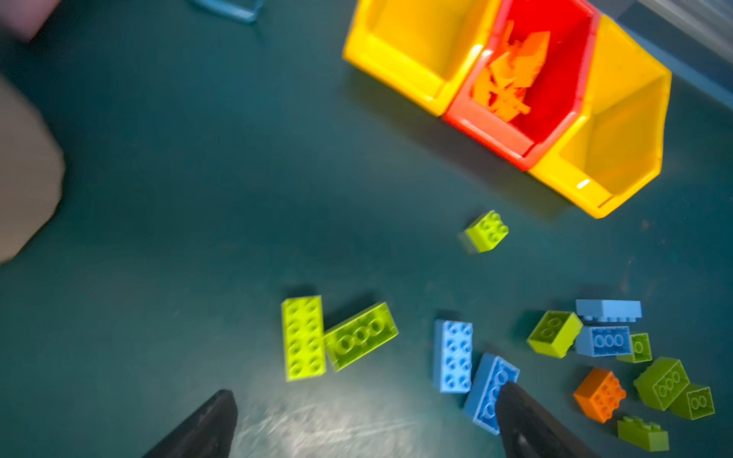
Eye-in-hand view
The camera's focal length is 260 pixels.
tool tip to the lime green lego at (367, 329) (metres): 0.146
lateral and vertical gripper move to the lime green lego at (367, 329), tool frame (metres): right 0.007, down 0.084
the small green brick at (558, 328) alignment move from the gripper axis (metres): right 0.225, down 0.120
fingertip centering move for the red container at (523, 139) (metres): right 0.182, up 0.059
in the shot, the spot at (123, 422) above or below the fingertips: below
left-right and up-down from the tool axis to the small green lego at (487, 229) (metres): right 0.141, down 0.025
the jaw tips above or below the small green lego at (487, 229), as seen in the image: below
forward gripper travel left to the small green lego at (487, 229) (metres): 0.197
